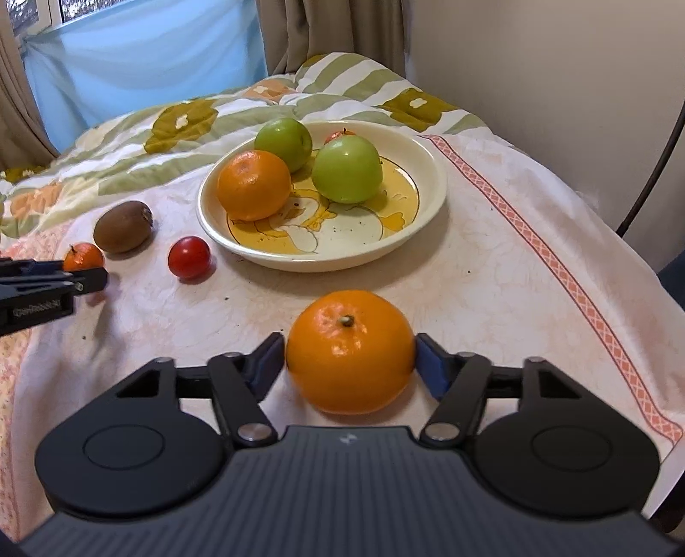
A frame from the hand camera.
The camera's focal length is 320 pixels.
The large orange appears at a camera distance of 11 centimeters.
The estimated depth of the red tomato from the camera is 21 centimeters.
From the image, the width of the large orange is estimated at 5 centimeters.
